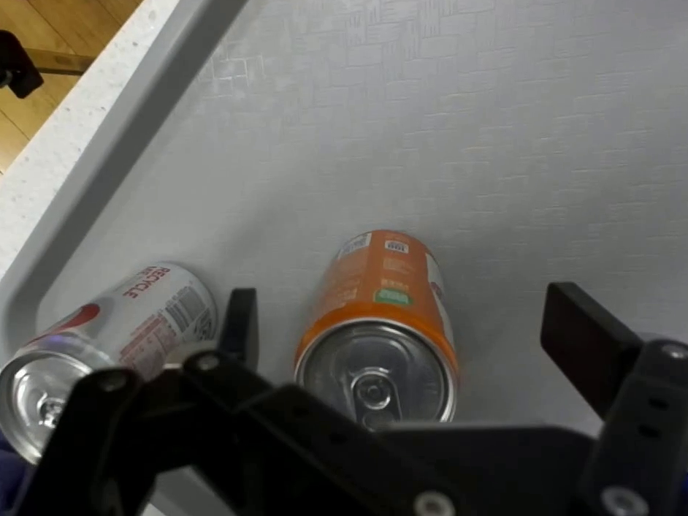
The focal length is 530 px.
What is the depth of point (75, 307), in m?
0.313
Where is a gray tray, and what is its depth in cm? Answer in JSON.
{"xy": [518, 123], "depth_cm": 24.2}
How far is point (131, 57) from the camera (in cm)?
26.7
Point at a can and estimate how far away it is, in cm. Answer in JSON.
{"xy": [154, 313], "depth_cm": 24.0}
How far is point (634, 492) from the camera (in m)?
0.069
